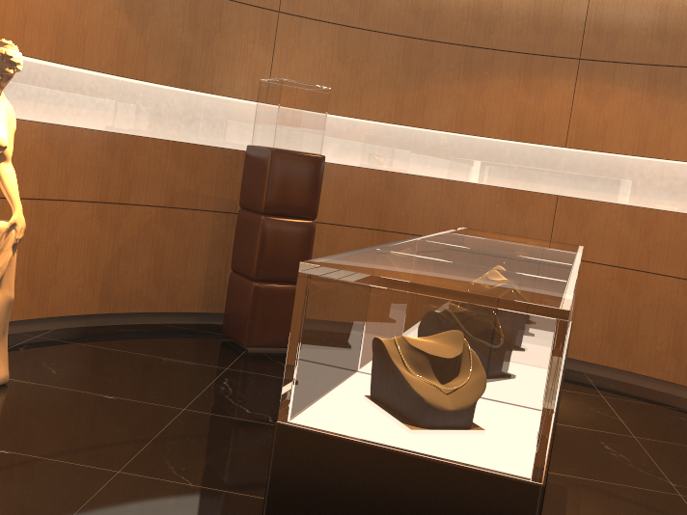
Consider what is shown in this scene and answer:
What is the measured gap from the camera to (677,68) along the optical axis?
679 centimetres

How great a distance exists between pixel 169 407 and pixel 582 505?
221 cm

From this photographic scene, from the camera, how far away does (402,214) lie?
24.2 ft

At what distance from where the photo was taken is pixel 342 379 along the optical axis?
1.93 meters

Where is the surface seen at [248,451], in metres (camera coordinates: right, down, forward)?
(-0.46, 0.95, 4.22)

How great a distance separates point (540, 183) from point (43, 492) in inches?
198

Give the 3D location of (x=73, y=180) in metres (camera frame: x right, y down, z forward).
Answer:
(-1.89, -0.54, 5.96)

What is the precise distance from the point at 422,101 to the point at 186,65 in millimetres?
2042

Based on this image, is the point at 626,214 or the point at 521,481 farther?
the point at 626,214

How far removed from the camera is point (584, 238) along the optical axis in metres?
7.17

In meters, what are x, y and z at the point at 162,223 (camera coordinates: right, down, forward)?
(-1.40, -0.27, 6.59)

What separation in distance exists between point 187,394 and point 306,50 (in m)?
3.25

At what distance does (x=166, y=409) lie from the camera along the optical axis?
469cm

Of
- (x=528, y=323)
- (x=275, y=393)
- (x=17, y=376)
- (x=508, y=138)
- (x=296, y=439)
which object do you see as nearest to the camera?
(x=528, y=323)

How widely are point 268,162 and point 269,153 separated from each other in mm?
63

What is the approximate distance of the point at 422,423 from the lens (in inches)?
74.4

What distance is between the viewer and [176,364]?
18.6 ft

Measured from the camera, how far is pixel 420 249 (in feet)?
8.92

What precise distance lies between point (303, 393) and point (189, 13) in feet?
16.6

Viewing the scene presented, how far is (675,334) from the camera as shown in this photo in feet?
22.4

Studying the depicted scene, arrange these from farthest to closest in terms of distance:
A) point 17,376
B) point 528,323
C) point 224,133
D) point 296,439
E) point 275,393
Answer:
point 224,133
point 275,393
point 17,376
point 296,439
point 528,323

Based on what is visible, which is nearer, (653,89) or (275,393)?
(275,393)

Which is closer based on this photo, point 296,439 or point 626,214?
point 296,439
